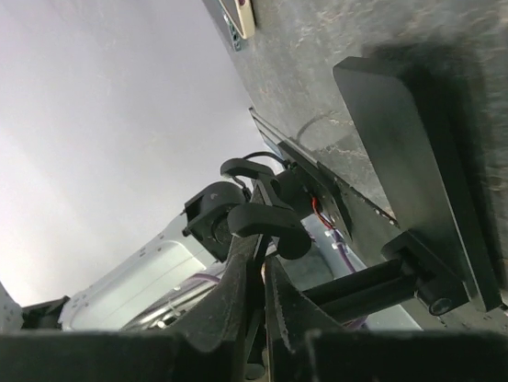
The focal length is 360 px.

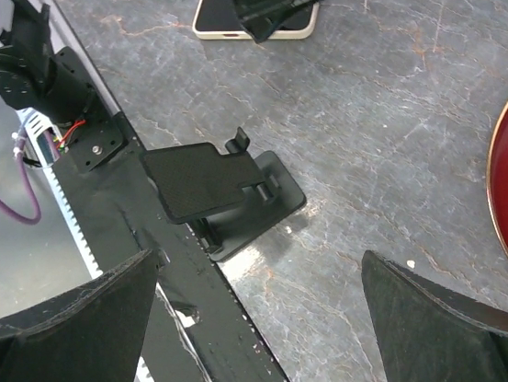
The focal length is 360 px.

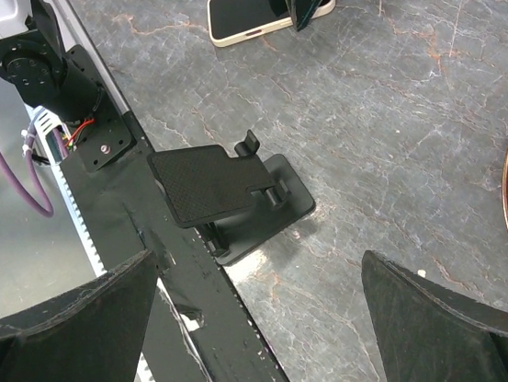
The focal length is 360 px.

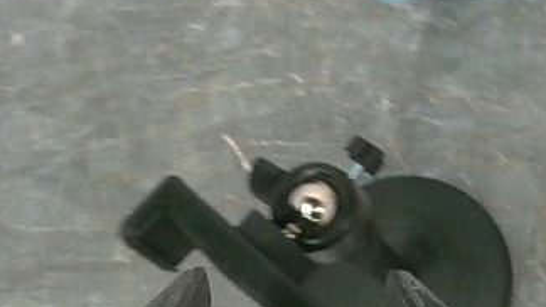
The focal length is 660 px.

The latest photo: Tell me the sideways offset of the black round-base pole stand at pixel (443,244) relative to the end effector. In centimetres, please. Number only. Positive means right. +7.5
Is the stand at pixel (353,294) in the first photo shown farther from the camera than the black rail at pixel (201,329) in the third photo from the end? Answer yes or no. No
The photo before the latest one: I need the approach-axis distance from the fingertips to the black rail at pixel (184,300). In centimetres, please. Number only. 8.6
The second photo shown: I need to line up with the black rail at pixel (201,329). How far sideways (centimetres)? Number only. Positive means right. -5.9
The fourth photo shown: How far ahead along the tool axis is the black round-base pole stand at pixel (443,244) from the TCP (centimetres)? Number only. 12.2
